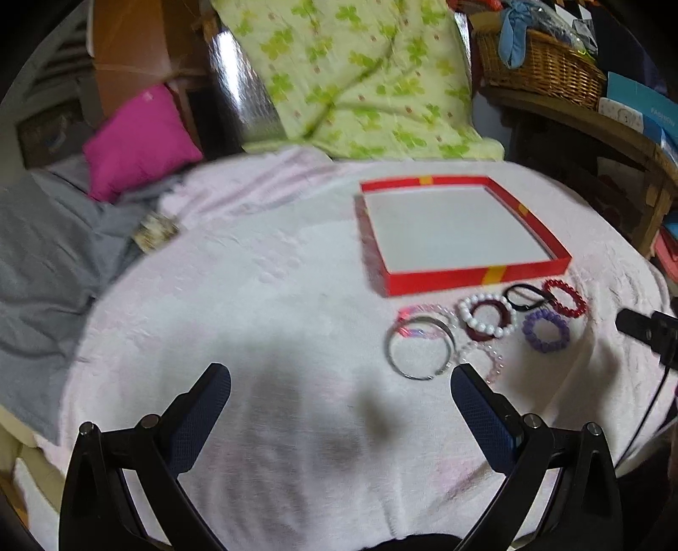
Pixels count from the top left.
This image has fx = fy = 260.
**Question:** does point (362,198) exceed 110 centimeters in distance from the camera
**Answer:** No

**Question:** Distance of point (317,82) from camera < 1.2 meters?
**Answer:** Yes

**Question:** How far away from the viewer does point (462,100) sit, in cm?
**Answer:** Roughly 68.9 centimeters

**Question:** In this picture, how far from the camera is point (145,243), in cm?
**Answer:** Roughly 48.9 centimeters

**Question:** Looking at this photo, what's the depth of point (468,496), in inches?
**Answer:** Roughly 5.1 inches

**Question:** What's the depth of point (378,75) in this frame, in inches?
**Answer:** Roughly 27.0 inches

